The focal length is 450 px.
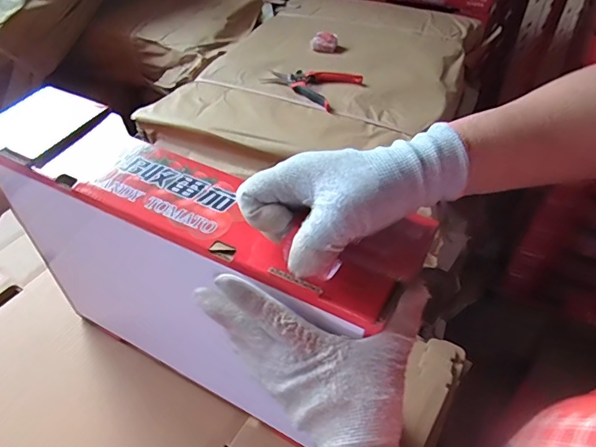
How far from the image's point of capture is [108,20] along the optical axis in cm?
107.5

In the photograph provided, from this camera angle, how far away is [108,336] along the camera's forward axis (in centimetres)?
57.7

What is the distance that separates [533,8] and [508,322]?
134.4cm

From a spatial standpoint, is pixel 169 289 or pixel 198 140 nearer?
pixel 169 289

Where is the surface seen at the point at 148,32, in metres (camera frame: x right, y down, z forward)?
(-0.345, -0.440, 1.031)

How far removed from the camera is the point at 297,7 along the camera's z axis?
1158 millimetres

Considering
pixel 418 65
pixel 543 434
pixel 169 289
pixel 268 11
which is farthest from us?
pixel 268 11

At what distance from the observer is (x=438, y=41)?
1.03m

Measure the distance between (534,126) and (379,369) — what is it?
173 mm

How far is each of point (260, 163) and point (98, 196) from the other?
1.276ft

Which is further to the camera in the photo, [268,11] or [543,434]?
[268,11]

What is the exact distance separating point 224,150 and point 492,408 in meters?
1.42

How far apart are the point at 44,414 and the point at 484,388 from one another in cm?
150.8

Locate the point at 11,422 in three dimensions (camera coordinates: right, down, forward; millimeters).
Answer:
(-337, 234, 514)

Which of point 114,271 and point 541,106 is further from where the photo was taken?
point 114,271

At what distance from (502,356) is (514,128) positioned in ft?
5.11

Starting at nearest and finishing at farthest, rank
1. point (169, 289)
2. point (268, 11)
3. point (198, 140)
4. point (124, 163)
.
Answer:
point (124, 163) → point (169, 289) → point (198, 140) → point (268, 11)

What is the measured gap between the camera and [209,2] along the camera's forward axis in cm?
117.5

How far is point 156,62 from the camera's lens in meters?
1.04

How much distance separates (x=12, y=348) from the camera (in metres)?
0.58

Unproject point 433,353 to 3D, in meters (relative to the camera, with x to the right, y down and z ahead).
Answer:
(0.181, 0.175, 0.610)

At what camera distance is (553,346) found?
1.54m

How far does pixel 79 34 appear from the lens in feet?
3.40
